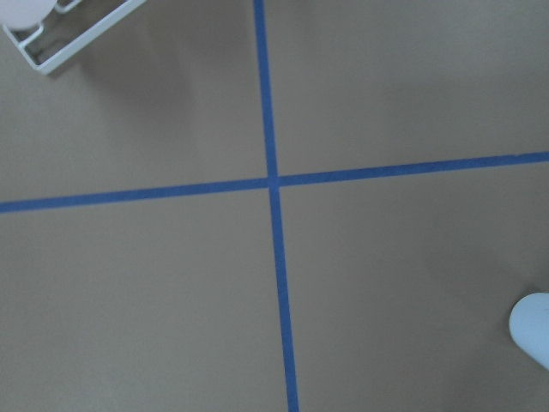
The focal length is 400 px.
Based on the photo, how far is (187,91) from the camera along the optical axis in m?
0.376

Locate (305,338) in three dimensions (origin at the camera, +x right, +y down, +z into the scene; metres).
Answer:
(0.029, 0.122, 0.374)

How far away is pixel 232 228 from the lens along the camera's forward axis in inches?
14.75

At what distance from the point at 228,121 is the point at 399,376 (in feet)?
0.948

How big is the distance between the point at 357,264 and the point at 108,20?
32.6cm

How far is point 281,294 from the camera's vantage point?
1.229 ft

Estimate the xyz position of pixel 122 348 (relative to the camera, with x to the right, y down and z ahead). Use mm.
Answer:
(-142, 130, 371)

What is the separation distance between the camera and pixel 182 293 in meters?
0.373

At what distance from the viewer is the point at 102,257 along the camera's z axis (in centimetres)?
37.2

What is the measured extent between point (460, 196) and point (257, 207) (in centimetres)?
19.2

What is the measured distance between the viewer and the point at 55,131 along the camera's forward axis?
0.373 m

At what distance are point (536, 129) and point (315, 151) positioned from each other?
214mm

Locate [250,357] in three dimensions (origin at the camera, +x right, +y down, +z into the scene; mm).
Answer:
(-23, 139, 373)

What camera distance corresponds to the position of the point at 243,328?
373mm

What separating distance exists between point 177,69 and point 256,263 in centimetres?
19.8

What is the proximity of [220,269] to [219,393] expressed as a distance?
11.5 cm

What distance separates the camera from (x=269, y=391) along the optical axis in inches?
14.69

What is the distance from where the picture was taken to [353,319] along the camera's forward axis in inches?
14.77
